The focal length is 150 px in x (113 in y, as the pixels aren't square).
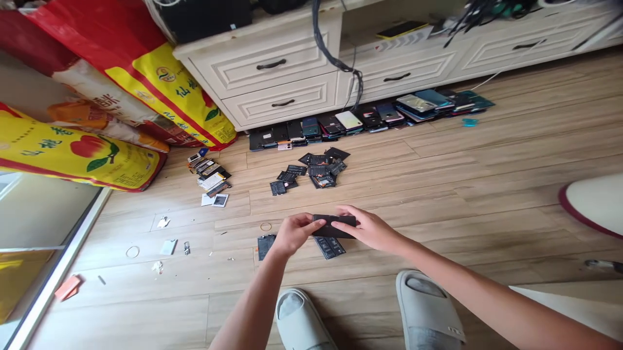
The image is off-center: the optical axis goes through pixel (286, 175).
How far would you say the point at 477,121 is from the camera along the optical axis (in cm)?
64.9

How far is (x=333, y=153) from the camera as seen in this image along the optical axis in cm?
69.7

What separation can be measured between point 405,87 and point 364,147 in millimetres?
405

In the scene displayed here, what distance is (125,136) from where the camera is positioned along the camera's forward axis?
80.0 cm

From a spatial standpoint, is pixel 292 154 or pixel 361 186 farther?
pixel 292 154

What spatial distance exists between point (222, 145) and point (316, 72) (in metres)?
0.640

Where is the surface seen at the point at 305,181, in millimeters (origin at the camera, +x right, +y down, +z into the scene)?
(83, 34, 652)

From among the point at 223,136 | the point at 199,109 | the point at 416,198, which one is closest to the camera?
the point at 416,198

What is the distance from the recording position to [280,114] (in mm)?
757

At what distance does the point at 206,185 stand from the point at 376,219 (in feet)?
2.350

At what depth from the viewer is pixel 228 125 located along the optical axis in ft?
2.598

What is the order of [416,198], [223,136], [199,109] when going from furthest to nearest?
[223,136] → [199,109] → [416,198]

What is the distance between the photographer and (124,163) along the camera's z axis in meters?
0.704

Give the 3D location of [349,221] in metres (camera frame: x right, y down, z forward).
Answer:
(0.140, 0.135, 0.337)

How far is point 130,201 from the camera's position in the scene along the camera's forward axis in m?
0.807

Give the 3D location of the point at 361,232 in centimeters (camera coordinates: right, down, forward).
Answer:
(15.3, 15.4, 30.6)

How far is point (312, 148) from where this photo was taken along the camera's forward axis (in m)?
0.747

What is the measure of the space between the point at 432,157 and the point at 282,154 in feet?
2.071

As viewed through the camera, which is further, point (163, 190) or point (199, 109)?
point (163, 190)

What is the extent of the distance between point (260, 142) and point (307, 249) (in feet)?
2.134

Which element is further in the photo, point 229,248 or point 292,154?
point 292,154

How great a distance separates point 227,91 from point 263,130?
278 millimetres

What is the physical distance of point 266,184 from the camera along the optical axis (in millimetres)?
683
